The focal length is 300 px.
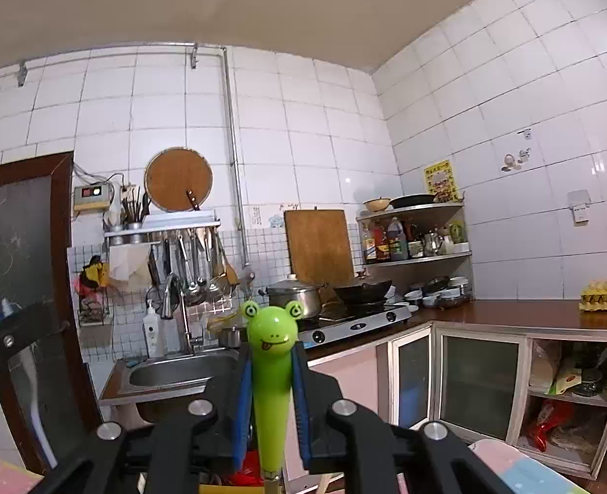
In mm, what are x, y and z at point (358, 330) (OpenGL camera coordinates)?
(253, -371, -1304)

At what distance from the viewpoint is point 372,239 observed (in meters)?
2.014

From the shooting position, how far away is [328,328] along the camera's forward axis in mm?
1240

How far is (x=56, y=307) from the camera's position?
1.123 meters

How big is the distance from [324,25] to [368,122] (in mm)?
869

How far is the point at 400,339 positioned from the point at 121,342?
1.386m

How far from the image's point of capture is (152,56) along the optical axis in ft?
4.943

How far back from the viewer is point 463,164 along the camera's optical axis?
1802 mm

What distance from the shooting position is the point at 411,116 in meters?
2.130

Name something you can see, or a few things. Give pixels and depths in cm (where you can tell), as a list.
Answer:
- pastel cartoon-print cloth [536,489]
- green frog handle [272,370]: 10.1 cm

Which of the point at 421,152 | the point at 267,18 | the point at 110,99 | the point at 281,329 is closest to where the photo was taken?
the point at 281,329

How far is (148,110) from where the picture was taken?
147.2cm

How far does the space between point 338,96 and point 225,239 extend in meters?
1.480

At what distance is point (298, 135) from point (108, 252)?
1377 mm

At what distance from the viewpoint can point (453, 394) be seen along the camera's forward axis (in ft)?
4.354

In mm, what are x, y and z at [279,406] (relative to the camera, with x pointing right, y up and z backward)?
(-8, -63, -108)

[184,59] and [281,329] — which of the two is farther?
[184,59]

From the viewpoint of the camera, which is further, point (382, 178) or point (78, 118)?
point (382, 178)
